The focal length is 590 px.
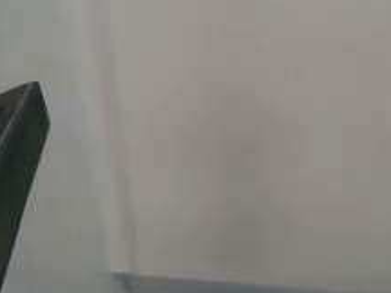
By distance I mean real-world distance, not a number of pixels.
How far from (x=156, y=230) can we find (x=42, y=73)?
11.33 inches

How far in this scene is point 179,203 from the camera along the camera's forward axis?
779 mm

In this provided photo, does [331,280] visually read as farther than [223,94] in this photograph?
Yes

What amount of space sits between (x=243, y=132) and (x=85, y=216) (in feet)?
0.762

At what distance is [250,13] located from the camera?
62.3 centimetres

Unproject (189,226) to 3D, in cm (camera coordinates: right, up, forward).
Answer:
(-0.6, -10.8, 80.0)

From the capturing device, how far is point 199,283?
2.928 ft

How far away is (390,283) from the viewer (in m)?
0.812

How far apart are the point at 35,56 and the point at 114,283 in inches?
15.93

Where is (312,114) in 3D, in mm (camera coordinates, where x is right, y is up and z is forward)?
(138, 38, 681)

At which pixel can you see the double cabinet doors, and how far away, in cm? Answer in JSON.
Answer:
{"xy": [281, 62], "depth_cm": 65.0}

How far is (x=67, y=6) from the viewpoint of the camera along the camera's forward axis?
65.1cm

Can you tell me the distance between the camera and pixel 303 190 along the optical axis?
0.742m

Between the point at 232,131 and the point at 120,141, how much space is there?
14.2cm

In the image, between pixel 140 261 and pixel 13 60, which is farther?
pixel 140 261

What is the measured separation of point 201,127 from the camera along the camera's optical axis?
2.333 ft

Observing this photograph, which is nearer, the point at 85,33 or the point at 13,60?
the point at 13,60

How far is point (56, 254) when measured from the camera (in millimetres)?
701
